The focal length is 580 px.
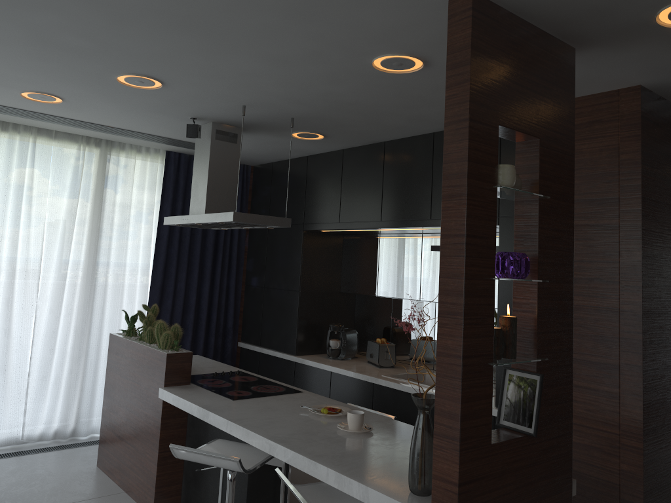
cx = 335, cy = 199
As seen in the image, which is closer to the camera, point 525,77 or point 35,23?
point 525,77

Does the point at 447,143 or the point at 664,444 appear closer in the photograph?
the point at 447,143

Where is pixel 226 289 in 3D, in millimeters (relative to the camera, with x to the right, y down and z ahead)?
(-1087, 897, 5768)

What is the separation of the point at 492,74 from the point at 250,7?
38.4 inches

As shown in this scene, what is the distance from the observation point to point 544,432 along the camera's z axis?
7.20ft

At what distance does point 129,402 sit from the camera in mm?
3942

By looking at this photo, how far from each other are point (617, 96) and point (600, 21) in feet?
2.93

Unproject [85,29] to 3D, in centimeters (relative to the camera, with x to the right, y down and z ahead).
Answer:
(-113, -77, 261)

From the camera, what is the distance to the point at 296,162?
5410mm

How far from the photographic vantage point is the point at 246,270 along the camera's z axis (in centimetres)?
586

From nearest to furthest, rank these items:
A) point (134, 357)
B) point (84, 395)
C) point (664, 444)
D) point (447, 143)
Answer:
point (447, 143) < point (664, 444) < point (134, 357) < point (84, 395)

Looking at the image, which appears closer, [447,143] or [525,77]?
[447,143]

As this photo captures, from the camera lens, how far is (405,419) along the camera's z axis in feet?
13.2

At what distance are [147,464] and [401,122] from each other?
8.97ft

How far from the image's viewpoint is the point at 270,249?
557cm

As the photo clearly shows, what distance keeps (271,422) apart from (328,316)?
2.45 m

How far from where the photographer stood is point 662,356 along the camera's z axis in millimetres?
2912

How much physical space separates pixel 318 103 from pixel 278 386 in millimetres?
1836

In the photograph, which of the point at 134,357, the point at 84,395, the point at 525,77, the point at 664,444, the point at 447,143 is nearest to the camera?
the point at 447,143

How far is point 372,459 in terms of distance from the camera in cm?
242

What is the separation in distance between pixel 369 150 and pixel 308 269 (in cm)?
128

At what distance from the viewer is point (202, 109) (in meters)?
3.88

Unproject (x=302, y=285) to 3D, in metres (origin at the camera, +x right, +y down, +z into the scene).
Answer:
(-0.30, 0.76, 5.16)
